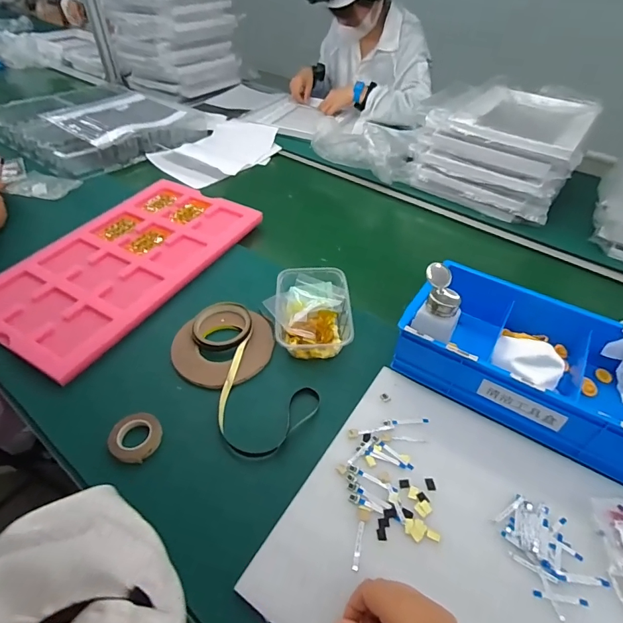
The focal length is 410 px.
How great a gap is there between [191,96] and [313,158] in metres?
0.647

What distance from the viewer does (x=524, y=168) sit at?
2.814 feet

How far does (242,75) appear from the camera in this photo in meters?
1.561

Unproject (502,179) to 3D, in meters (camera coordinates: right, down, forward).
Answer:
(0.399, -0.277, 0.850)

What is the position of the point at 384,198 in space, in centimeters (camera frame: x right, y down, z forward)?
(19.1, -29.7, 106.9)

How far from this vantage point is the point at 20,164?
3.623ft

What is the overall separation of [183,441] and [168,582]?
322 millimetres

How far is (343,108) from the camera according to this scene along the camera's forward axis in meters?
1.297

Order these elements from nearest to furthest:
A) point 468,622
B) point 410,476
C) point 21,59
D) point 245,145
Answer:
point 468,622 < point 410,476 < point 245,145 < point 21,59

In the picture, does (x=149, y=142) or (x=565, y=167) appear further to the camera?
(x=149, y=142)

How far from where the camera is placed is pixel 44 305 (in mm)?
700

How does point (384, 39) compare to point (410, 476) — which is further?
point (384, 39)

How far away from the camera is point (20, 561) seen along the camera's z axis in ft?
0.643

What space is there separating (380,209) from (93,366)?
29.05 inches

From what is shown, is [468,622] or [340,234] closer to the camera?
[468,622]

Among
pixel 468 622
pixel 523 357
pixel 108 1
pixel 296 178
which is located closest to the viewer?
pixel 468 622

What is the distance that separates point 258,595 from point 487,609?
223 millimetres

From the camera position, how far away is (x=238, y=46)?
145.4 centimetres

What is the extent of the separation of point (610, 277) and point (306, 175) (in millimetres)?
747

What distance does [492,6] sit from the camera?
1394mm

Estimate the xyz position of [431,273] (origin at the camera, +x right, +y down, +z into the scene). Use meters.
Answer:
(0.153, -0.049, 0.520)

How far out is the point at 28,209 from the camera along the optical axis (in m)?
0.955

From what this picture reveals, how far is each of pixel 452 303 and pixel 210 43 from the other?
1352mm
